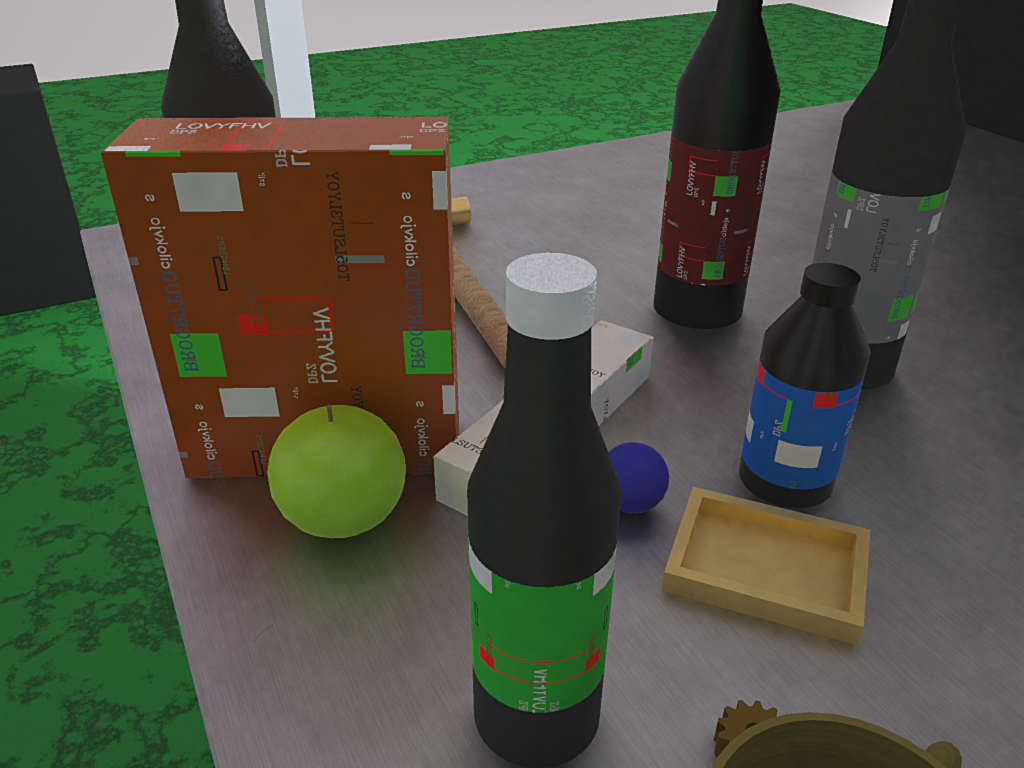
Comparing how far the tray at x=771, y=564 and pixel x=610, y=351 are from the camera, the farther is pixel x=610, y=351.
The ball at x=639, y=476 is at a depth of 505 mm.
The estimated depth of the box at x=292, y=277 from the camera is 480 mm.
The distance from the camera to the bottle at x=806, y=392 comes out to 491 mm.
Relative to pixel x=17, y=497, pixel x=501, y=84 is further back by 2527 mm.
